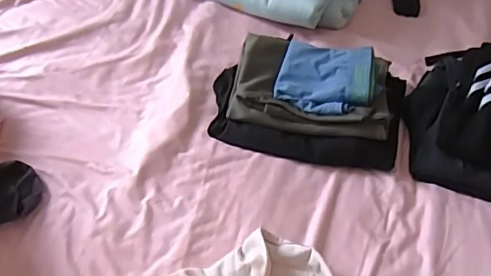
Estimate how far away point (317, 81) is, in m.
0.742
